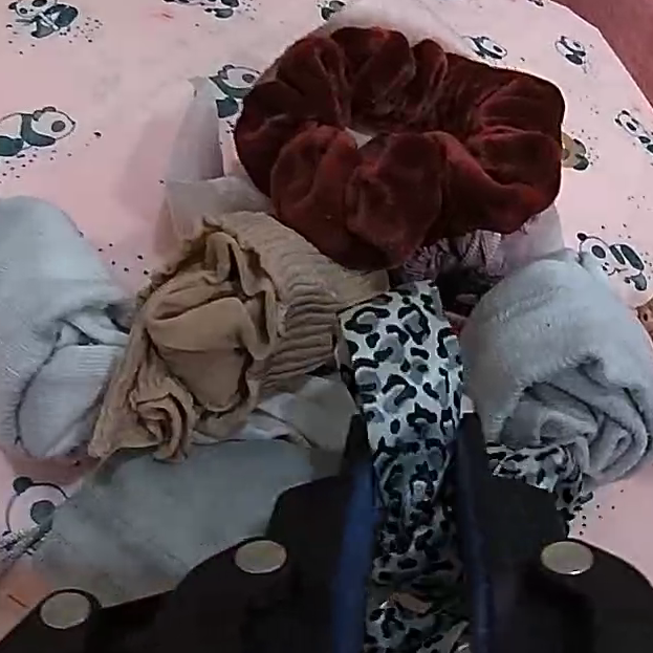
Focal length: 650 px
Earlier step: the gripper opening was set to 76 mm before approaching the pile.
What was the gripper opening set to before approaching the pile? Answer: It was set to 76 mm.
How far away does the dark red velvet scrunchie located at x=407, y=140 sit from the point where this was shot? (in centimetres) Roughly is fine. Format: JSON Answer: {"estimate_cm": 15}
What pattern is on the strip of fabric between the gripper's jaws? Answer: It has a black and grey leopard print on a pale background.
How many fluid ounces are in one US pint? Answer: 16 US fluid ounces
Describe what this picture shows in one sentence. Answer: A black gripper reaches into a small pile of rolled socks, a scrunchie and other fabric items lying on a printed pink cloth.
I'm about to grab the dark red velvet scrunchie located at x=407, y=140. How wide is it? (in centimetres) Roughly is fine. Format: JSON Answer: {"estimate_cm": 8}
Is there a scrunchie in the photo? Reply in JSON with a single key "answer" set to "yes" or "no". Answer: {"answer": "yes"}
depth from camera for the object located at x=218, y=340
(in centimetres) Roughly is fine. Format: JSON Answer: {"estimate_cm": 11}
